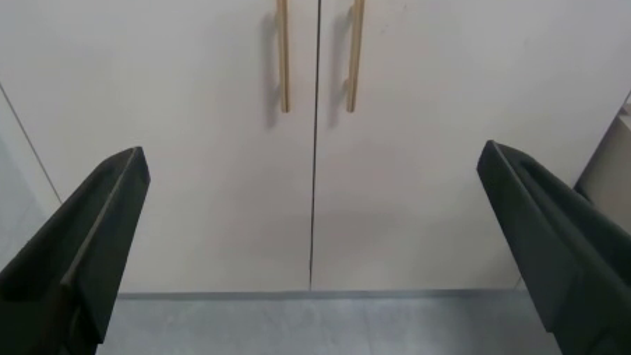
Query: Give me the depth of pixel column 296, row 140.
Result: roughly 607mm
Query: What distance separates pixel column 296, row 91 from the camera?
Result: roughly 552mm
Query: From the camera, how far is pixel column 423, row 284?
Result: roughly 892mm
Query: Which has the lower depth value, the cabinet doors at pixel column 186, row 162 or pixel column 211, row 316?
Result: the cabinet doors at pixel column 186, row 162
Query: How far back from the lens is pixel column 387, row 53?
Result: roughly 526mm
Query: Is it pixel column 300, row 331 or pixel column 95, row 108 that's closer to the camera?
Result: pixel column 95, row 108
